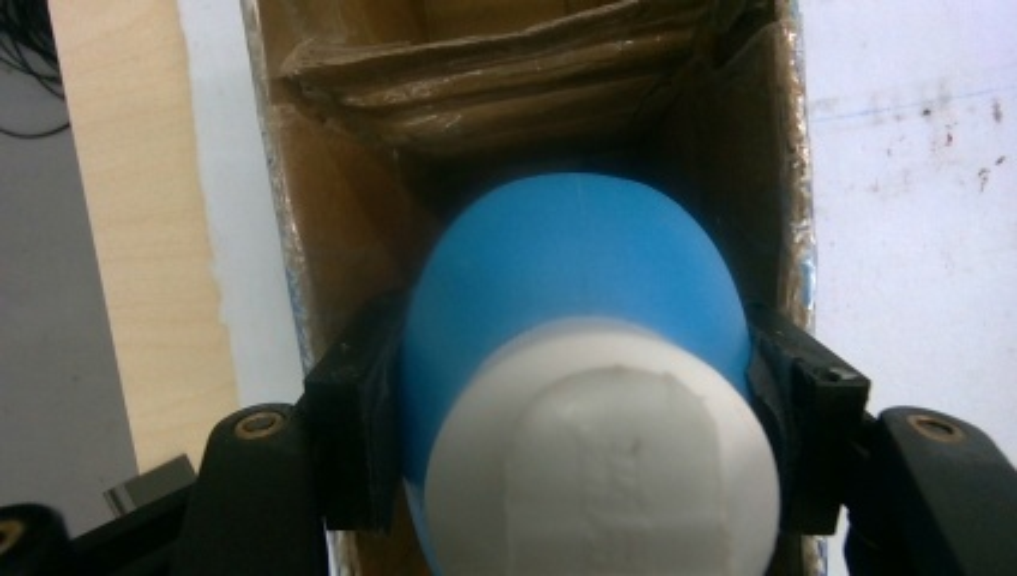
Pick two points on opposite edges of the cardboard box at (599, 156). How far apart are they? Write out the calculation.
Actual span ≈ 10.4 cm
Edges: (274, 183), (804, 140)
Span in the image = √((804 - 274)² + (183 - 140)²) = 532 px
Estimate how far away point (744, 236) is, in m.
0.10
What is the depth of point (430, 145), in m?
0.18
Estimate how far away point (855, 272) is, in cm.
25.7
